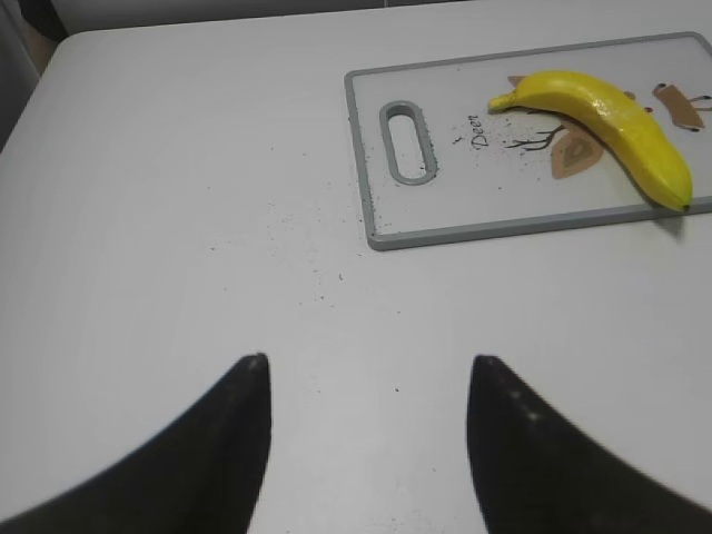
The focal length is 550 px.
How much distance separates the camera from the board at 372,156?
477 mm
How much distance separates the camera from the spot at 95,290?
414 mm
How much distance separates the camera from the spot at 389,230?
422 mm
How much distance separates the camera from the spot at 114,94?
564 mm
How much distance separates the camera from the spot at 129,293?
411 mm
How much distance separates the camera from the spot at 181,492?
69 mm
